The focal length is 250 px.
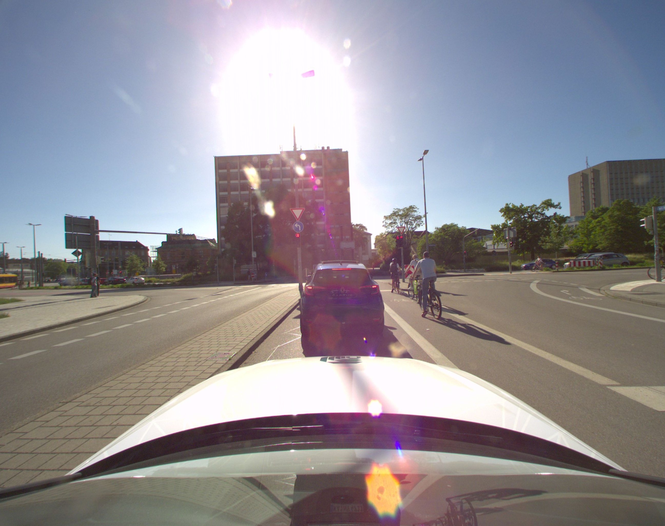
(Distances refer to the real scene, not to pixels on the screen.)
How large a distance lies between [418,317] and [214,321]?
570cm

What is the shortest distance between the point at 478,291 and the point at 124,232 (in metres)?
27.2

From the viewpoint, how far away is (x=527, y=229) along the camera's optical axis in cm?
4303

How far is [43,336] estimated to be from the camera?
6541 millimetres

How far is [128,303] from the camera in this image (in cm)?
1281

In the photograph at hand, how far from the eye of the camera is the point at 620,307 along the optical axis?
7573 millimetres

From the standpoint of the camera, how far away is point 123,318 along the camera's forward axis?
851 centimetres

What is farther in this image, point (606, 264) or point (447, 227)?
point (447, 227)

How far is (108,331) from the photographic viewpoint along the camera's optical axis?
666 cm

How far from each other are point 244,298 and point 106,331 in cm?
579

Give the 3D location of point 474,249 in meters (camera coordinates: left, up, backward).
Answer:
(-24.43, 2.16, -44.24)

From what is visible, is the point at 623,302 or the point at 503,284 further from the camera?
the point at 503,284

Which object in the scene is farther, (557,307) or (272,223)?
(272,223)

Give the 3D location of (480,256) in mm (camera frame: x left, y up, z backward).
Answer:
(-27787, 987, -48289)

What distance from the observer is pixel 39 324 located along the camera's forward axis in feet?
26.1

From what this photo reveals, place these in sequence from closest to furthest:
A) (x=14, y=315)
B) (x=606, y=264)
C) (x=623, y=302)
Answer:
(x=623, y=302), (x=14, y=315), (x=606, y=264)

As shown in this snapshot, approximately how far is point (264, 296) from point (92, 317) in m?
6.40

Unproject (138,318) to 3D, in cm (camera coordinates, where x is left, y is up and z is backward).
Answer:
(673, -188, -842)

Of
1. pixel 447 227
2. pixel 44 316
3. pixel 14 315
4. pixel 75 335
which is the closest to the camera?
pixel 75 335

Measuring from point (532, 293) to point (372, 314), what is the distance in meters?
9.67

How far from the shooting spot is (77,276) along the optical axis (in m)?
42.3

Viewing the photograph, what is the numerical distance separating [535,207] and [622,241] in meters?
16.3

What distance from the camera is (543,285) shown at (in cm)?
1293
